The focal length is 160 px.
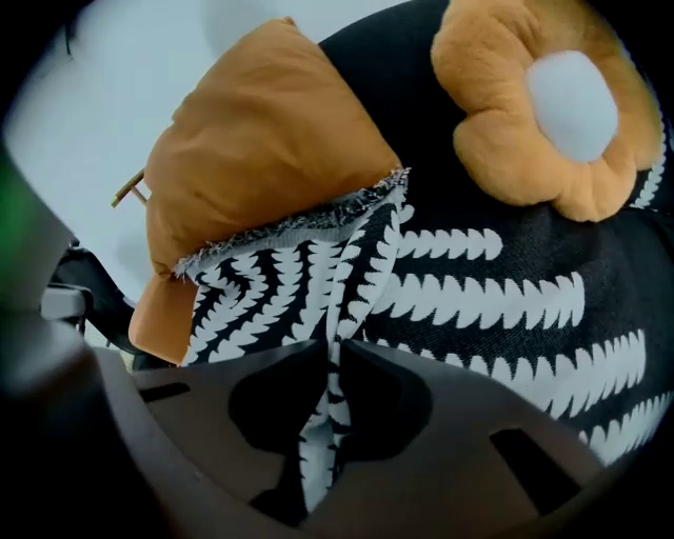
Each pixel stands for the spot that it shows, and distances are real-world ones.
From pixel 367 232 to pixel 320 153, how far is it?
91 millimetres

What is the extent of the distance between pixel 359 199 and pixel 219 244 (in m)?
0.214

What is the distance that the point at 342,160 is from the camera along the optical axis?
140mm

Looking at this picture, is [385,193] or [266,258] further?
[266,258]

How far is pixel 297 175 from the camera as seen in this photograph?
149 millimetres

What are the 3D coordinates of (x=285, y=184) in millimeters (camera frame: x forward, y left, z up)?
(154, 55, 86)

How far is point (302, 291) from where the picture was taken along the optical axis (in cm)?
16.4

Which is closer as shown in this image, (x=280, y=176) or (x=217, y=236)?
(x=280, y=176)

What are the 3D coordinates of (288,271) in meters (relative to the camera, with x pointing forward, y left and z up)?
(0.184, 0.059, -0.006)

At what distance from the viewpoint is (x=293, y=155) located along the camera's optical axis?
0.449 feet

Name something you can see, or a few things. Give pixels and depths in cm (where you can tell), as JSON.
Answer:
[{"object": "blanket", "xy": [473, 295]}, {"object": "orange back cushion", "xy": [263, 157], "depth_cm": 13.9}, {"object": "orange flower cushion", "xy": [548, 105]}]

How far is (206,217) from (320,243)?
0.156 meters

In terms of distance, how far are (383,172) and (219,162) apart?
0.195m

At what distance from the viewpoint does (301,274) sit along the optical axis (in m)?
0.176

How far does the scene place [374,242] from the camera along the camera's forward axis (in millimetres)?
138

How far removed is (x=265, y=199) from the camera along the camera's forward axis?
16.5 cm

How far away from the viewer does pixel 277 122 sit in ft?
0.408
